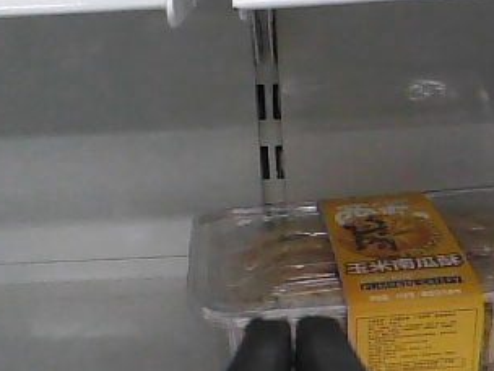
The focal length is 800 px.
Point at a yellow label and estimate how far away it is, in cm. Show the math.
Position in the image: (415, 300)
Endpoints: (347, 316), (479, 286)
Span in pixels = √((479 - 347)² + (316 - 286)²) = 135 px
Real span ≈ 7.2 cm
Depth = focal length × real span / span in pixels = 800 × 7.2 / 135 = 42.7 cm
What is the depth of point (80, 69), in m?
0.610
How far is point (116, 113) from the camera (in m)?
0.622
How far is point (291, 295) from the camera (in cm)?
44.2
